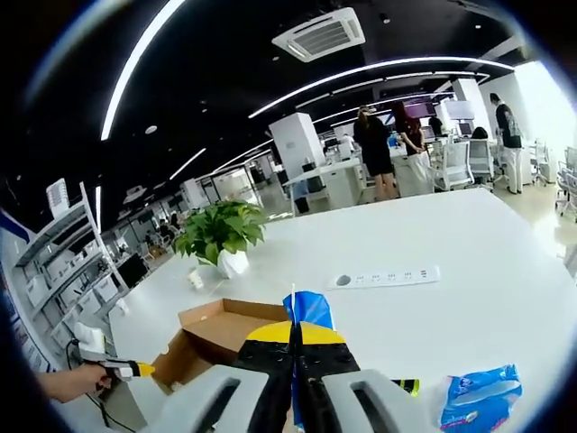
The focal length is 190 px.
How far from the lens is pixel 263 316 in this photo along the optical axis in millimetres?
430

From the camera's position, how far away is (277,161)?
18.958ft

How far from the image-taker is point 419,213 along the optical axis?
649 mm

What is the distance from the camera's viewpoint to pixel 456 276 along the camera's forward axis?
12.44 inches

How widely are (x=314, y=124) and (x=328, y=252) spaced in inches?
253.81

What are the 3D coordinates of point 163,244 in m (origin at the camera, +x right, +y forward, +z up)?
(-3.978, 4.732, -0.372)

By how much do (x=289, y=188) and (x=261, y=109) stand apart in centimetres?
205.9

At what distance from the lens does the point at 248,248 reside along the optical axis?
0.985 m

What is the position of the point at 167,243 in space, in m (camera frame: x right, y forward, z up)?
(-3.949, 4.890, -0.324)

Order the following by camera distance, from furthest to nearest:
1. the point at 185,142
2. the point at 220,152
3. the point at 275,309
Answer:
1. the point at 220,152
2. the point at 185,142
3. the point at 275,309

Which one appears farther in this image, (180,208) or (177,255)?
(180,208)

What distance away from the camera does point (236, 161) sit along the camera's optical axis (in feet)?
17.713

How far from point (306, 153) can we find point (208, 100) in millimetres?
3352

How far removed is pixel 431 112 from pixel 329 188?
2326 millimetres

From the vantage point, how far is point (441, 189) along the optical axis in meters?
1.954

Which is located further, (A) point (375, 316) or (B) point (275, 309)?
(B) point (275, 309)

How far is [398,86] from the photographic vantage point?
4.013 m
